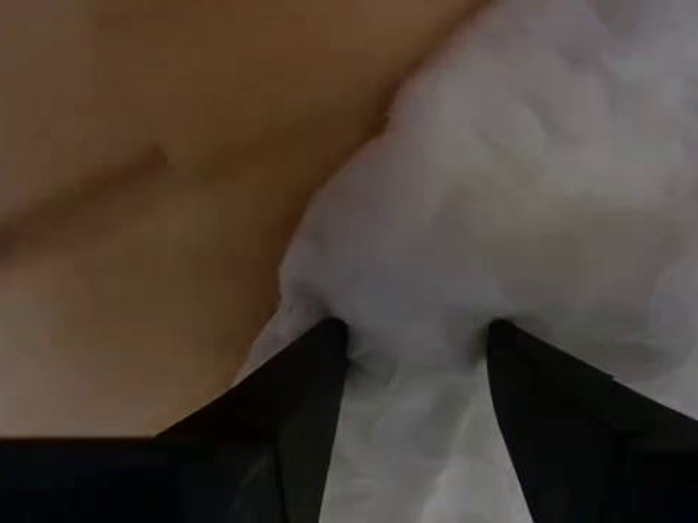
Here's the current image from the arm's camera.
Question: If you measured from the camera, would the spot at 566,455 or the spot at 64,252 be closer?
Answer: The spot at 566,455.

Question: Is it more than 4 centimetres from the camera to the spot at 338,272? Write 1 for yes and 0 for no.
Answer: 1

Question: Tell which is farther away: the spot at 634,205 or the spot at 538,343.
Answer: The spot at 634,205.

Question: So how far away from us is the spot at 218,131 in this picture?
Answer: Roughly 10.2 centimetres.

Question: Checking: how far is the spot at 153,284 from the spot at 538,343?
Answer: Roughly 8.2 centimetres.

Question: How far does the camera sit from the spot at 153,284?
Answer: Roughly 10.5 centimetres.

